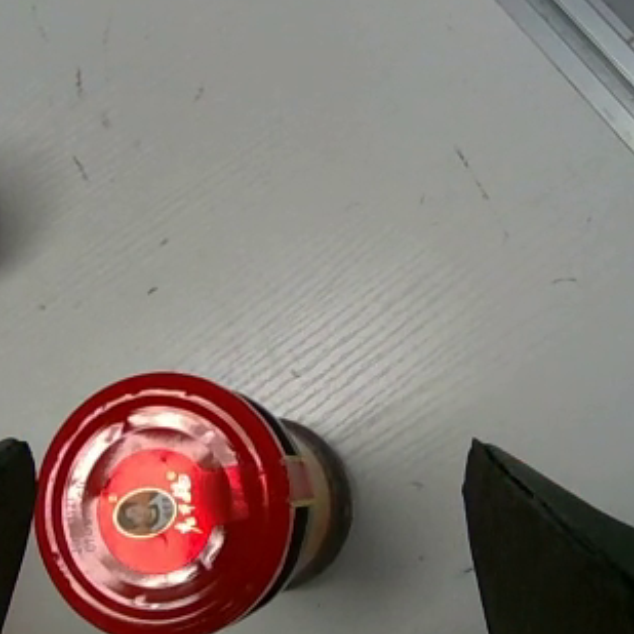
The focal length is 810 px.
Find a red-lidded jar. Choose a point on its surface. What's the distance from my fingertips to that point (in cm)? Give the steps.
Where the fingertips would meet: at (247, 463), depth: about 14.9 cm
Red-lidded jar: at (187, 505), depth: about 19.3 cm
Ahead = object depth - fingertip depth = 19.3 - 14.9 = 4.4 cm
Right of the fingertips: about -1.6 cm
Down from the fingertips: about 1.5 cm
Distance = sqrt(ahead^2 + right^2 + down^2) = sqrt(4.4^2 + (-1.6)^2 + 1.5^2) = 4.9 cm
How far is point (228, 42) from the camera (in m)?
0.361
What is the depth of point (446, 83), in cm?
33.7
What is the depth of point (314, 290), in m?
0.335
